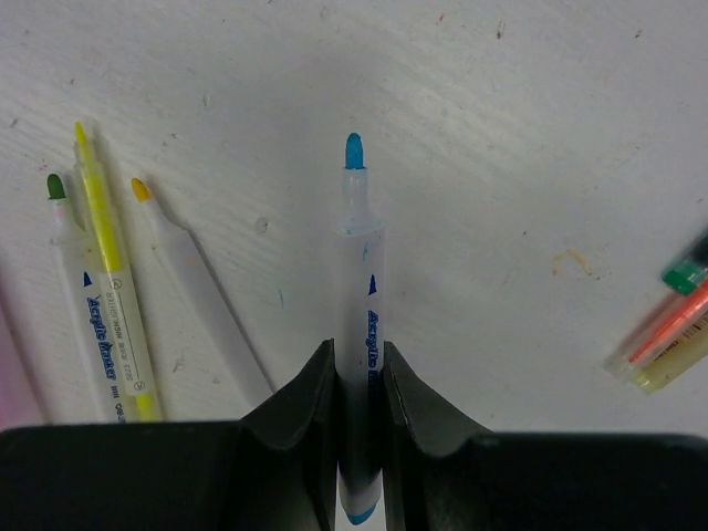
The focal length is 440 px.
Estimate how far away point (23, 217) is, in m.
0.138
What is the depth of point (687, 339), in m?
0.166
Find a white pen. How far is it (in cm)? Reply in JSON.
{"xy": [180, 259], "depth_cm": 14.4}
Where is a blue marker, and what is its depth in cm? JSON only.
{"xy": [360, 315], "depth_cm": 10.5}
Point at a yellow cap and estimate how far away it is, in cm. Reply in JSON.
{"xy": [141, 190], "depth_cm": 13.4}
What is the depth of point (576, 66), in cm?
13.0
